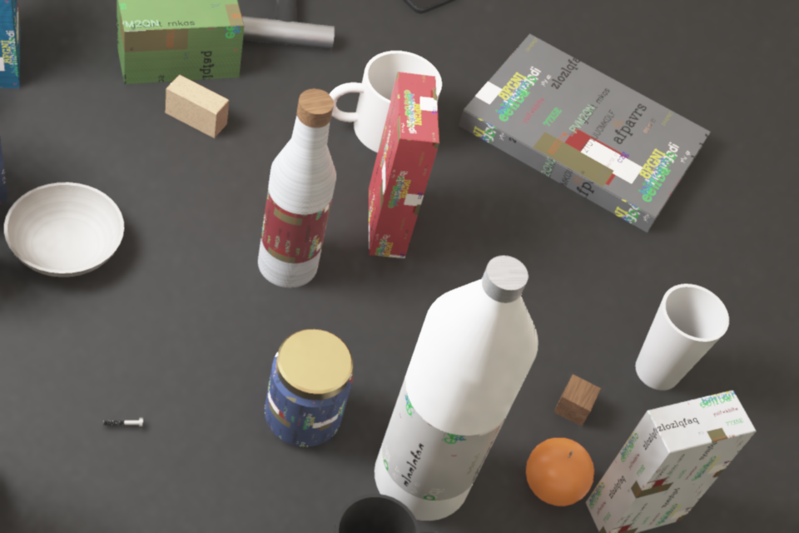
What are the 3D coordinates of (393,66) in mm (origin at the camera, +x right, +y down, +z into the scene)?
(-7, -220, 1328)

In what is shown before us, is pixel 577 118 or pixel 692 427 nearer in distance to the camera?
pixel 692 427

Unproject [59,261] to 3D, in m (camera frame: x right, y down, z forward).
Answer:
(-0.327, -0.005, 1.160)

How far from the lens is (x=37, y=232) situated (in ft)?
3.855

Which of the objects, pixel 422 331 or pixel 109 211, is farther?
pixel 109 211

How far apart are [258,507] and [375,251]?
1.004ft

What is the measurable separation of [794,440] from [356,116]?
0.566 metres

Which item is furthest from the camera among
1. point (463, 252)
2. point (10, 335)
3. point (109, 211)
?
point (463, 252)

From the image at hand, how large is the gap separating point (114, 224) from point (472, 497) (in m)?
0.434

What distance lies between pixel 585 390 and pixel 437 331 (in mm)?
303

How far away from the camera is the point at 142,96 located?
1.313 m

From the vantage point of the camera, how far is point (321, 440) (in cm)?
108.6

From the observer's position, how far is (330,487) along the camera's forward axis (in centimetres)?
107.2

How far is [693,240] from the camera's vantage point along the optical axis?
1.331 m

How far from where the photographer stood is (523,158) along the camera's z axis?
1.353m

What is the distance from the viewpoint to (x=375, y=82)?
1.336m

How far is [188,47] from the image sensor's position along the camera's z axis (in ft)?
4.263
